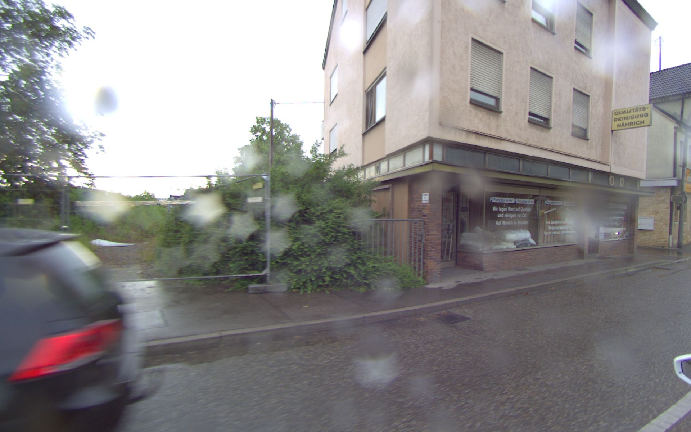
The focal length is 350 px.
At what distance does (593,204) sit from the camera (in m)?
16.2

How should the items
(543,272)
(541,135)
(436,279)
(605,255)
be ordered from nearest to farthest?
(436,279) < (543,272) < (541,135) < (605,255)

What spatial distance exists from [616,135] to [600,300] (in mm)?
10085

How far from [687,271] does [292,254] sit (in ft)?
37.0

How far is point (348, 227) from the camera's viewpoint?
7.22 metres

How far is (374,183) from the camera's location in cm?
1071

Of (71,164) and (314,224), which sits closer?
(314,224)

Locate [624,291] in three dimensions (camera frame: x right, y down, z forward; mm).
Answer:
(5889, 1486, 7544)

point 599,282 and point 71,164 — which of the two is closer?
point 599,282

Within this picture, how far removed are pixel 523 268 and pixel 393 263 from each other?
4414 millimetres

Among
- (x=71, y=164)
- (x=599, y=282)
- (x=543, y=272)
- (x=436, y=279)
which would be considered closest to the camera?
(x=436, y=279)

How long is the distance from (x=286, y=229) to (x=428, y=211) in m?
3.08

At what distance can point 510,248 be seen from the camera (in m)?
10.1

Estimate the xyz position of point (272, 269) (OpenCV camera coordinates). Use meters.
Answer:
(-1.49, 0.96, 7.01)

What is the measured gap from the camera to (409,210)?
849 cm

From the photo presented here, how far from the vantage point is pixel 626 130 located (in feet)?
47.0

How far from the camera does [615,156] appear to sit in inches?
539

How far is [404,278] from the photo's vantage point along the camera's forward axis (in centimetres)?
733

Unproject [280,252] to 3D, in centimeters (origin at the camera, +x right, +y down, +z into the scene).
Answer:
(-133, 65, 701)

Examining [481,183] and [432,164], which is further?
[481,183]

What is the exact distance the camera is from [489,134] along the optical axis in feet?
28.3

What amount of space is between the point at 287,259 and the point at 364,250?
1599mm

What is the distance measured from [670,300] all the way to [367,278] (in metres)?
5.66
